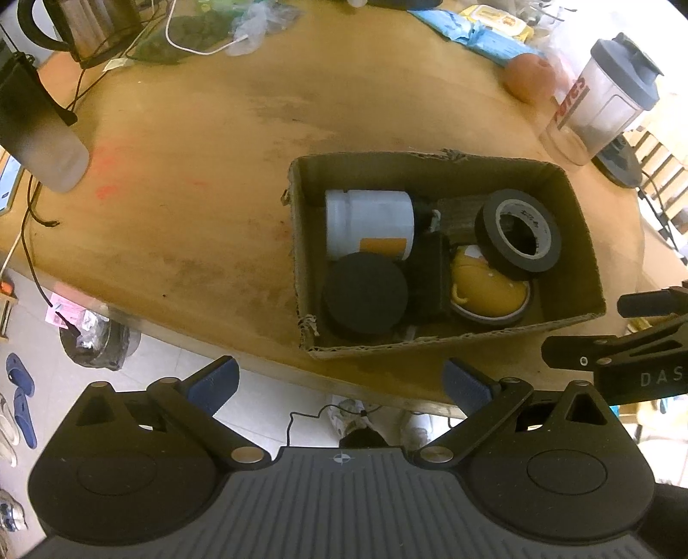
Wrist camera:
Operator: Is a gripper opening of 2.6 cm wide enough to fit around the white jar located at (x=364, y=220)?
Robot: no
Operator: Does the black round lid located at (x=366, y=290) measure under 7 cm across?
Robot: yes
Operator: Camera directions only: what left/right, up/down and forward/back move takes the white jar located at (x=364, y=220) to the black round lid located at (x=366, y=290)?
Robot: right: 0 cm, then down: 5 cm, then back: 0 cm
